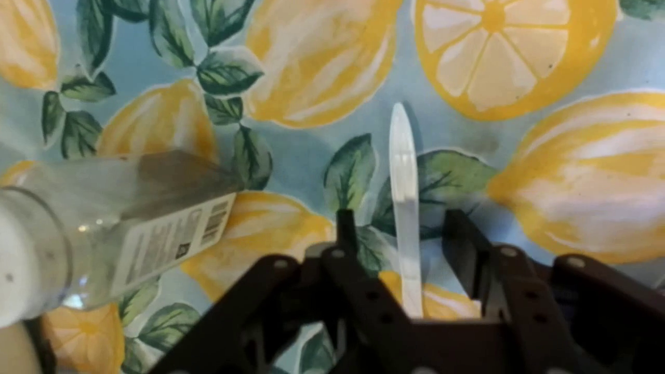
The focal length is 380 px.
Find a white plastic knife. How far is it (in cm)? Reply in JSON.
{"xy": [405, 192], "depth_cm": 16.6}
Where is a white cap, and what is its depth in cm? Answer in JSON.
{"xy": [17, 259], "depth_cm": 10.4}
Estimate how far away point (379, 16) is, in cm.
16.0
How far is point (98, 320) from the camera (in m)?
0.24
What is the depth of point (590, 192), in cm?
14.9
